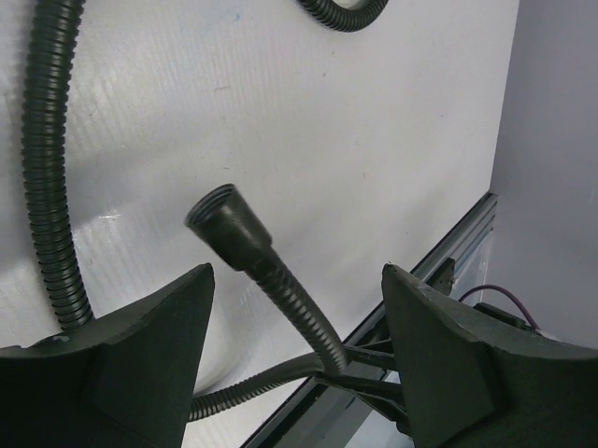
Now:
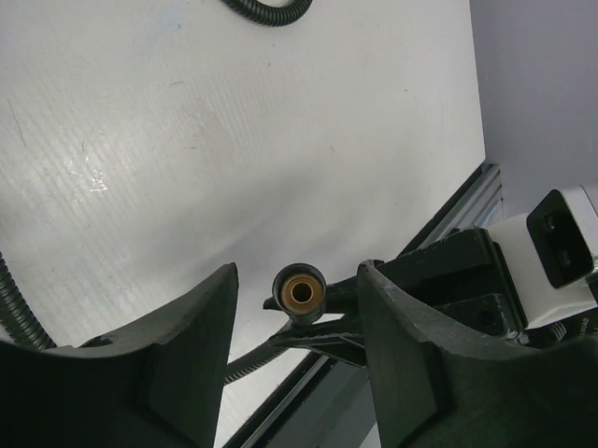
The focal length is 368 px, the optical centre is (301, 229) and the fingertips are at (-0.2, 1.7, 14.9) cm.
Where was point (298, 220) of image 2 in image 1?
[315, 252]
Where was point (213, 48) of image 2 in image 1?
[270, 48]
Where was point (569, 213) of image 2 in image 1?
out of view
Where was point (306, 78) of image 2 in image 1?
[356, 95]
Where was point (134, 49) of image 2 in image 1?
[180, 39]
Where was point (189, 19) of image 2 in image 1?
[250, 8]
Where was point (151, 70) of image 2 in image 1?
[196, 69]
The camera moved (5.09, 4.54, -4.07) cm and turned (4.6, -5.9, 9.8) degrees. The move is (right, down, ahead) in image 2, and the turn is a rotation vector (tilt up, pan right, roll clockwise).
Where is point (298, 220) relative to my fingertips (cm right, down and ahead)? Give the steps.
Match in image 1: (315, 252)
Lens distortion: small
Corrected for the turn = (315, 252) rotated by (-4.6, 5.9, -9.8) degrees = (360, 276)
Shift in x = 360 − 298 = 62 px
Pixels from centre = 360 − 301 = 59 px
Depth = (focal length × move right − pixels from centre × move ahead) ÷ shift = (368 × 5.09 − 59 × (-4.07)) ÷ 62 = (1873.12 − (-240.13)) ÷ 62 = 2113.25 ÷ 62 = 34.1 cm
Right of the camera = (x − centre x) × depth ÷ focal length = (298 − 301) × 34.1 ÷ 368 = -0.3 cm
Down from the camera = (y − centre y) × depth ÷ focal length = (220 − 229) × 34.1 ÷ 368 = -0.8 cm
From the fingertips = (right, down, depth) − fingertips = (-0.3, -0.8, 34.1) − (-0.2, 1.7, 14.9) = (-0.1, -2.5, 19.2) cm
Would the fingertips close on that exact spot? no
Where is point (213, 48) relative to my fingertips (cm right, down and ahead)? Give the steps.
Match in image 1: (270, 48)
Lens distortion: small
Corrected for the turn = (270, 48) rotated by (-4.6, 5.9, -9.8) degrees = (282, 89)
Shift in x = 282 − 213 = 69 px
Pixels from centre = 282 − 301 = -19 px
Depth = (focal length × move right − pixels from centre × move ahead) ÷ shift = (368 × 5.09 − (-19) × (-4.07)) ÷ 69 = (1873.12 − 77.33) ÷ 69 = 1795.79 ÷ 69 = 26.0 cm
Right of the camera ≈ -6.3 cm
Down from the camera ≈ -12.9 cm
From the fingertips = (right, down, depth) − fingertips = (-6.3, -12.9, 26.0) − (-0.2, 1.7, 14.9) = (-6.1, -14.6, 11.1) cm
Would the fingertips close on that exact spot? no
